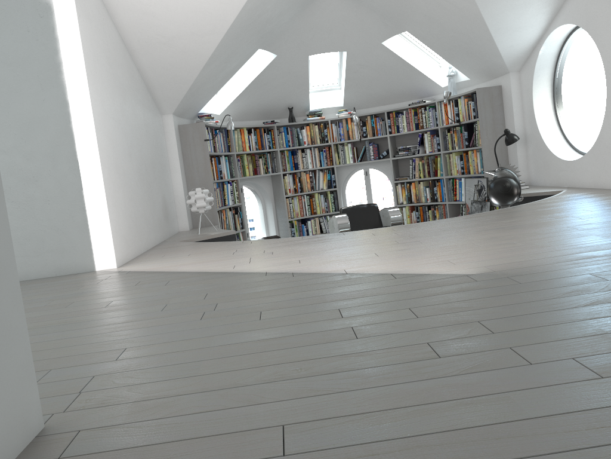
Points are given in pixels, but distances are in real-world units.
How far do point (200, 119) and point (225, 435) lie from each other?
6.60 meters

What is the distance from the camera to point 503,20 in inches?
227

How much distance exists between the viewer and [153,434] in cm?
124

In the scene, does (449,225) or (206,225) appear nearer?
(449,225)

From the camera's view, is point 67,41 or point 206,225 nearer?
point 67,41

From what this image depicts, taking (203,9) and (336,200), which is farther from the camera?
(336,200)

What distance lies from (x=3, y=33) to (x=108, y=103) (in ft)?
2.94

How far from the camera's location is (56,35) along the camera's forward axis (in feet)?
13.1

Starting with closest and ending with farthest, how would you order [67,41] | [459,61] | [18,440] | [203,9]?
1. [18,440]
2. [67,41]
3. [203,9]
4. [459,61]

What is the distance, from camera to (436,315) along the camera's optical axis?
1.89 metres

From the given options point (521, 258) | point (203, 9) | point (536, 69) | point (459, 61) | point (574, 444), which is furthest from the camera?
point (459, 61)

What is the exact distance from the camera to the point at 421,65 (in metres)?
7.89

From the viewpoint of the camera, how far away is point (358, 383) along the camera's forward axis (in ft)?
4.53

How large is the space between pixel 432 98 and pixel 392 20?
1.88m

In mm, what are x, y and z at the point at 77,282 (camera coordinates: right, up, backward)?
(-1587, -478, -3679)

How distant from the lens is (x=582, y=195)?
16.5ft

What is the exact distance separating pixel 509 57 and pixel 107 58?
4.66 metres

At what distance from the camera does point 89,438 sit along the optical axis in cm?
126

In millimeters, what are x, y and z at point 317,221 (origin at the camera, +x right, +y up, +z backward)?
(204, -130, -8833)

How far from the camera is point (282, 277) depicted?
2.94 m

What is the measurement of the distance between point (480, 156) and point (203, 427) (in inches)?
266

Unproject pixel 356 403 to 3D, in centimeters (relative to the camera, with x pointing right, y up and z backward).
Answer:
(12, -46, -127)

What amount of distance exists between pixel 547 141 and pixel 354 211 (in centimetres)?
252
